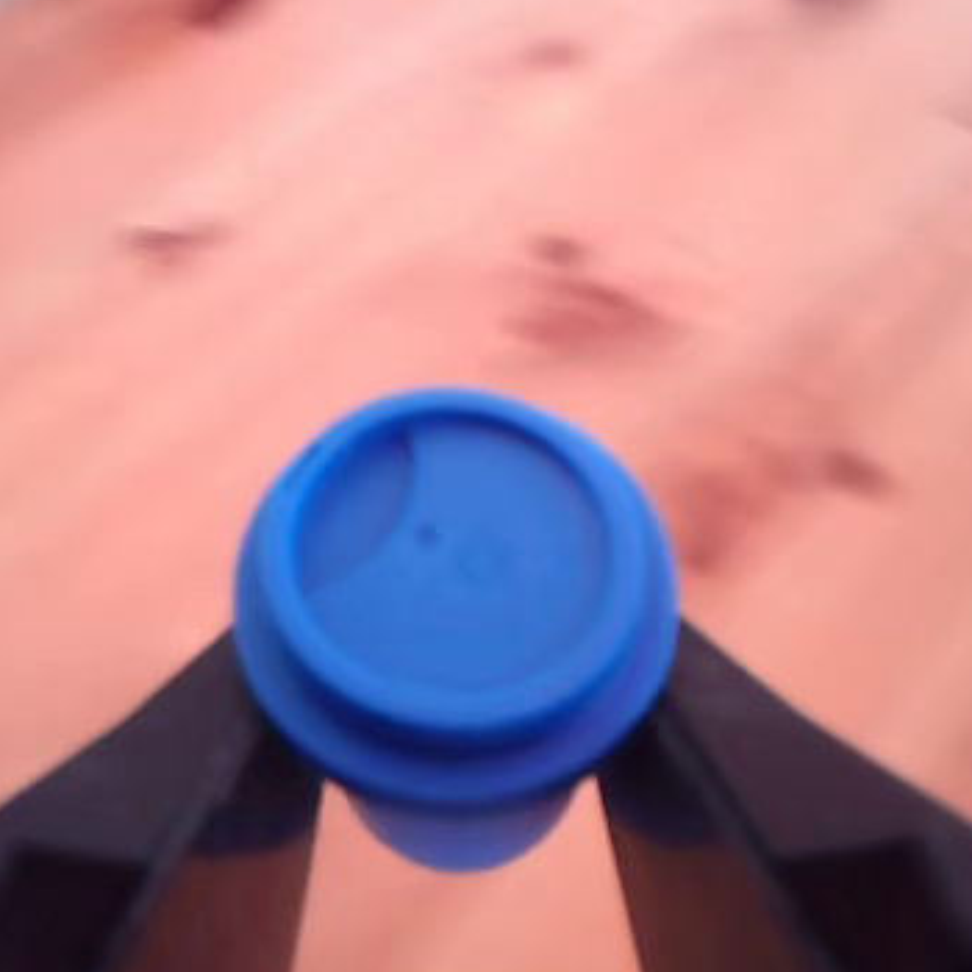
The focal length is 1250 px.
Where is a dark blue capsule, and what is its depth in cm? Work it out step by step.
Position in the image: (456, 581)
Opposite edges: (310, 757), (610, 457)
Apparent size = √((610 - 310)² + (757 - 457)²) = 424 px
Real size ≈ 3.4 cm
Distance = focal length × real size / apparent size = 1250 × 3.4 / 424 = 10.0 cm
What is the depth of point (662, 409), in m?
0.34
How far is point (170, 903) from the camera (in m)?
0.07
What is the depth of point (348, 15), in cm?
49.1
